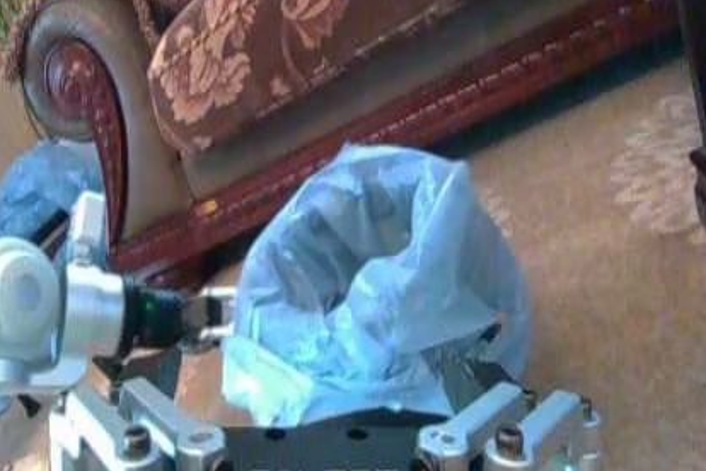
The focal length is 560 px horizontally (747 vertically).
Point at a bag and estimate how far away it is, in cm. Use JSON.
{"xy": [381, 268], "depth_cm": 44.1}
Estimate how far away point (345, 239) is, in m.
0.61
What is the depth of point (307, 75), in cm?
104.0
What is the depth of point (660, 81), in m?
0.99
